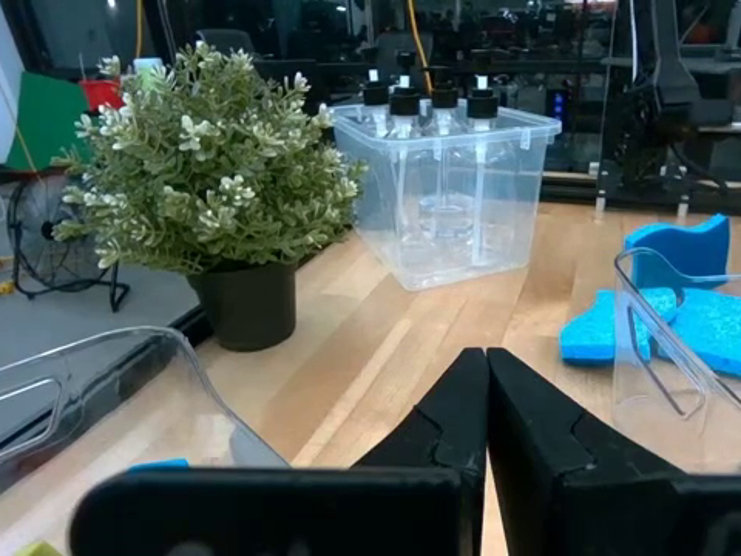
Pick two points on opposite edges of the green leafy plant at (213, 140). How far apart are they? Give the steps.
Physical span ~ 14.7 cm
Edge pixels: (203, 272), (220, 52)
Apparent span = sqrt((220 - 203)**2 + (272 - 52)**2) = 221 px
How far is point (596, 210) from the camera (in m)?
0.699
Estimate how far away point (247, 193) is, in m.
0.298
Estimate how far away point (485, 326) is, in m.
0.433
